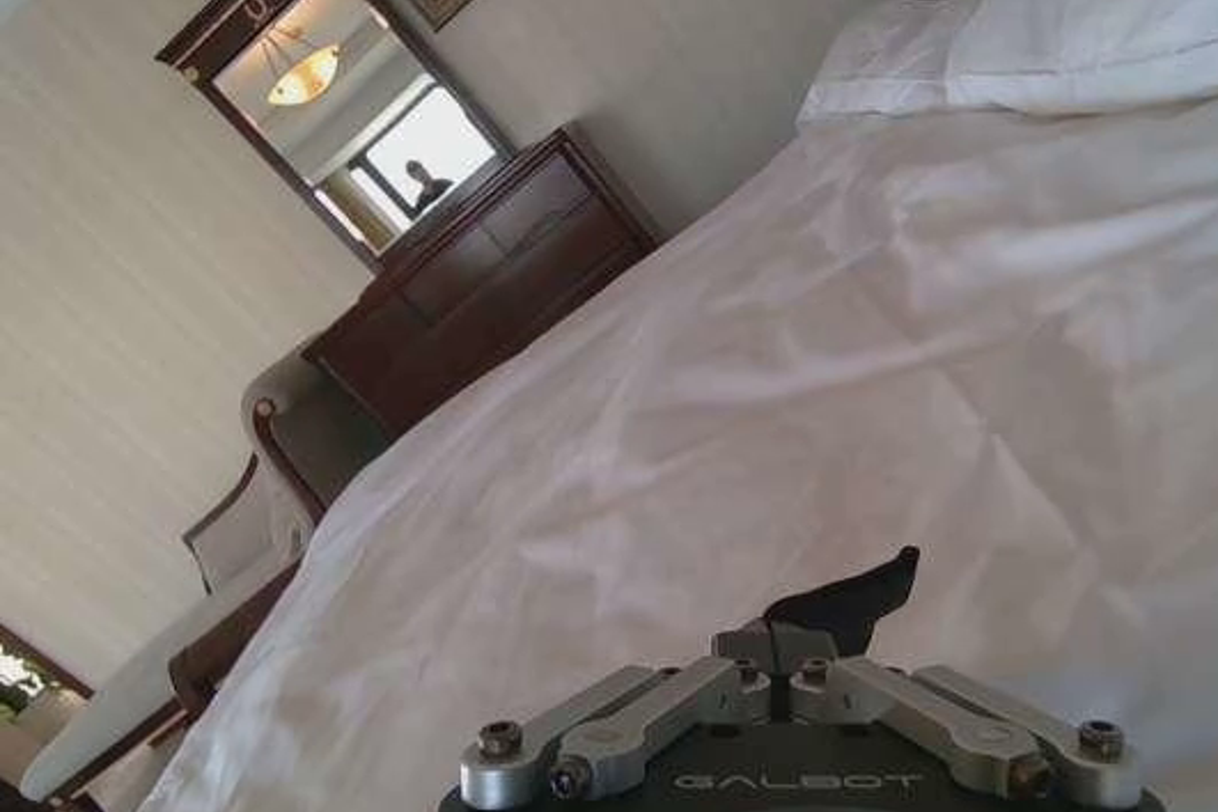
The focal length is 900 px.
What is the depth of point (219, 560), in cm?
368.1
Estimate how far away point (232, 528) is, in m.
3.632
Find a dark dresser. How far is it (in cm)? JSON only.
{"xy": [537, 237], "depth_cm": 293.5}
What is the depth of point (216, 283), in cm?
339.0
